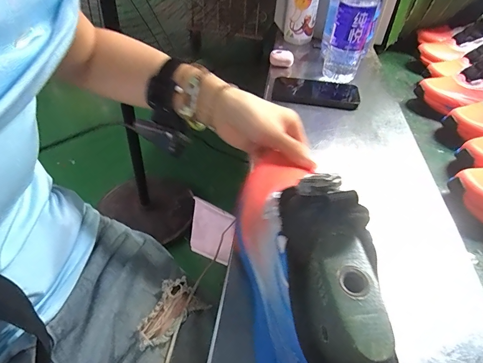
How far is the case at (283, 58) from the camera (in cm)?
62.7
